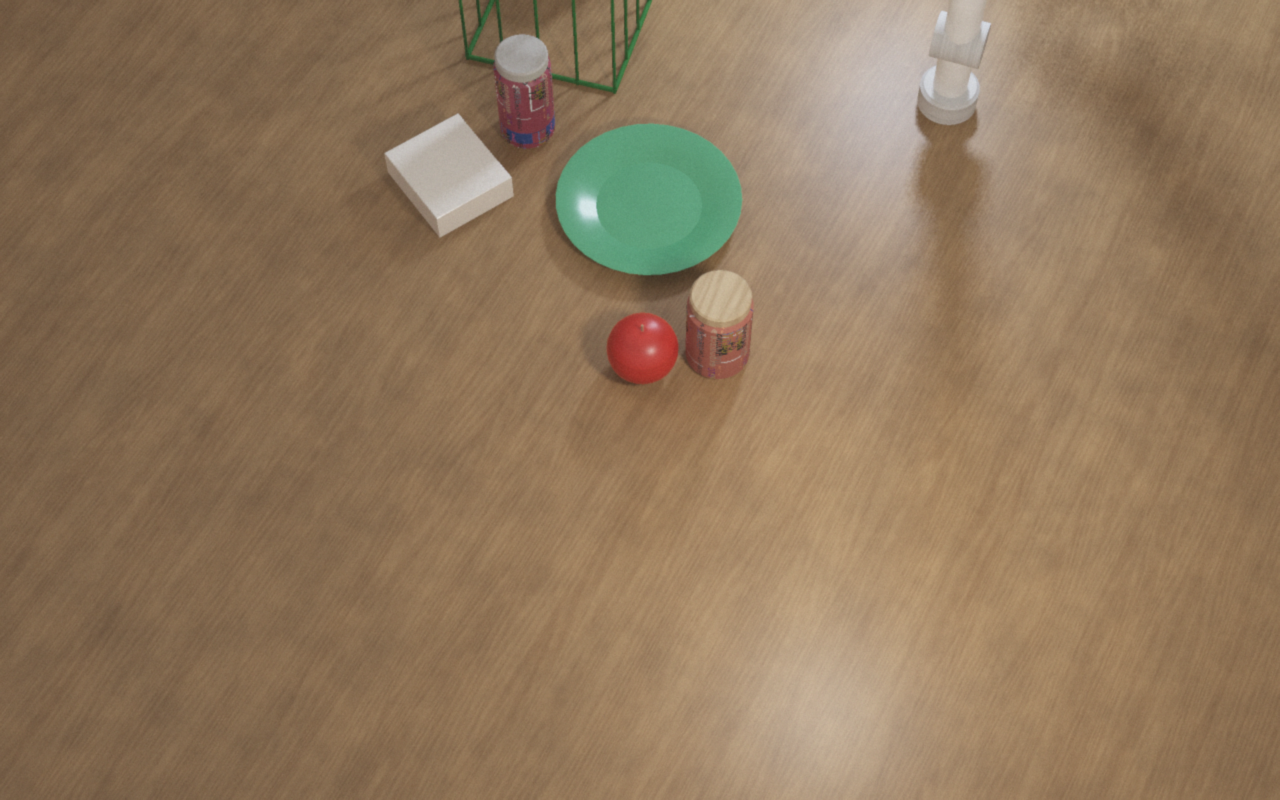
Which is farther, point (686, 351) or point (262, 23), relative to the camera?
point (262, 23)

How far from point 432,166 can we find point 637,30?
321 mm

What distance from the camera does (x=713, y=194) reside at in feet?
6.908

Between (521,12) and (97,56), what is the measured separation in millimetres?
507

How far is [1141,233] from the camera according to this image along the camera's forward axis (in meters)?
2.087

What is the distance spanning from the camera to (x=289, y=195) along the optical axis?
212.0 cm

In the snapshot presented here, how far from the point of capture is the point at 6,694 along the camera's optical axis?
1.820m

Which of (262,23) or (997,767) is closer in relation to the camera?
(997,767)

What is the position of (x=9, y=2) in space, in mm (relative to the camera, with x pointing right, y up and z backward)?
(-764, 482, -2267)

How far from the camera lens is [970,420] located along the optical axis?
6.456ft

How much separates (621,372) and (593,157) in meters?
0.302

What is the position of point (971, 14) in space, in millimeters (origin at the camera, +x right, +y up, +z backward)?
(357, 416, -2017)

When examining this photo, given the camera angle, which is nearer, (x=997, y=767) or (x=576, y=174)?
(x=997, y=767)

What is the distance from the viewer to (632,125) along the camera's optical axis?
214.4cm

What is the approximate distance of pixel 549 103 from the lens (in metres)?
2.101

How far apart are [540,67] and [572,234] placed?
0.185m

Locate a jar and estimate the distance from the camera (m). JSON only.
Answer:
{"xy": [524, 91], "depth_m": 2.057}

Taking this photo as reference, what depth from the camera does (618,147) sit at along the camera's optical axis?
2136 millimetres

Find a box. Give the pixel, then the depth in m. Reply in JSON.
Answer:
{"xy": [449, 175], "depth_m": 2.087}
